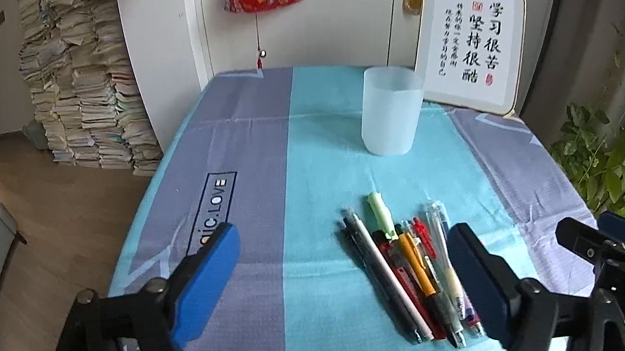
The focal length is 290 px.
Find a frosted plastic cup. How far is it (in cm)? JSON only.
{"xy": [393, 91], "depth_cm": 30.1}
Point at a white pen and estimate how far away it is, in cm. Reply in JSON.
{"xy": [352, 217], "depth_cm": 27.7}
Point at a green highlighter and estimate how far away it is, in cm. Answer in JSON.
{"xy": [375, 201], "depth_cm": 28.8}
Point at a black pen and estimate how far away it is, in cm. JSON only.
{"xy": [401, 314], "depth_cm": 20.4}
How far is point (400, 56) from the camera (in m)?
0.772
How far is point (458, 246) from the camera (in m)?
0.099
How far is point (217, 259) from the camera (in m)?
0.085
